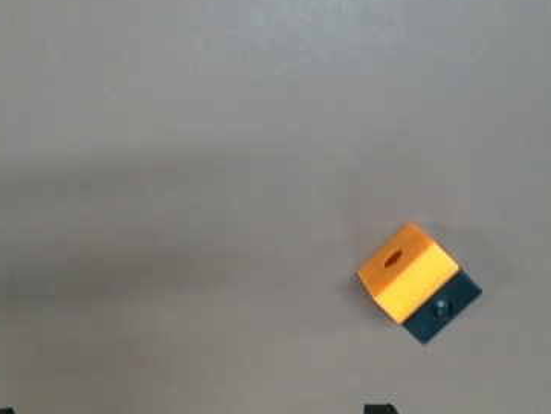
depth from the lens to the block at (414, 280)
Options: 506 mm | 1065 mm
506 mm
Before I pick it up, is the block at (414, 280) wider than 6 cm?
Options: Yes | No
Yes
